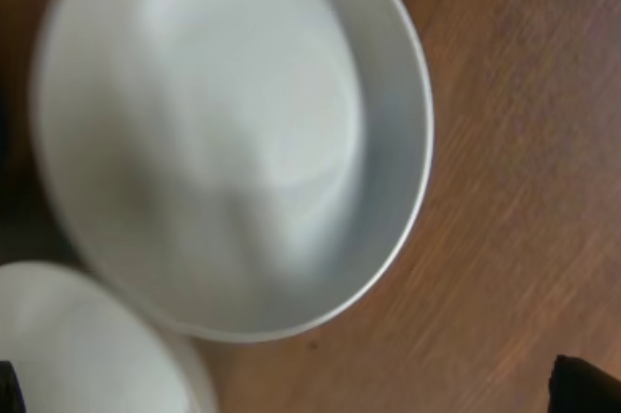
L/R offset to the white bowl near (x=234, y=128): Left 2 cm
